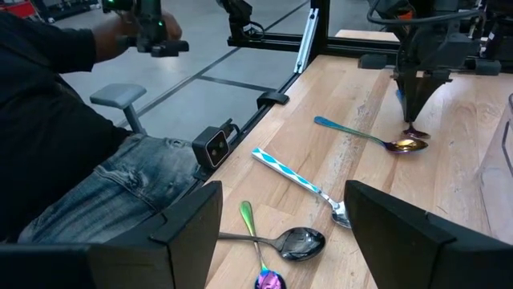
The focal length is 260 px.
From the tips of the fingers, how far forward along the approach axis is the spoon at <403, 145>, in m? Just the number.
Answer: 0.256
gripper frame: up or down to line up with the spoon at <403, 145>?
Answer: down
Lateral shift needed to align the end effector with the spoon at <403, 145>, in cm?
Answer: 20.1 right
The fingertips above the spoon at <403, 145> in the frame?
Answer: no
